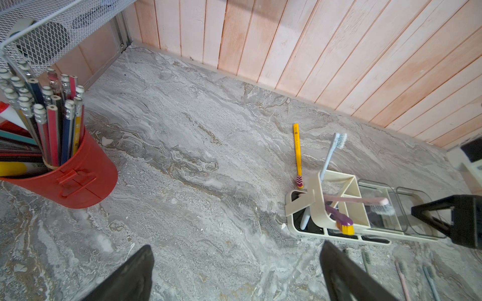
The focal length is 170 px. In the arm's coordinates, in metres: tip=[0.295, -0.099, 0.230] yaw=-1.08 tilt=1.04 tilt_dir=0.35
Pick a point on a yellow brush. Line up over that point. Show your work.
Yellow brush: pixel (295, 126)
Spot straight below the gripper: (205, 260)
Gap right in the picture ≈ 0.214 m
Gap up in the picture ≈ 0.294 m
Picture right, in the arm's axes = (cos(yaw), sin(yaw)) = (cos(-1.08), sin(-1.08)) = (0.471, -0.882)
Picture up, in the arm's axes = (-sin(yaw), cos(yaw)) = (0.882, 0.471)
Move = gap right × picture right + gap up × picture up = 0.214 × (0.471, -0.882) + 0.294 × (0.882, 0.471) = (0.360, -0.050) m
Goal = tip + move = (0.295, -0.099) + (0.360, -0.050) = (0.655, -0.149) m
Length of the move = √(0.360² + (-0.050)²) = 0.363 m
Lined up before the move (within 0.02 m)? 0.363 ≥ 0.02, so no
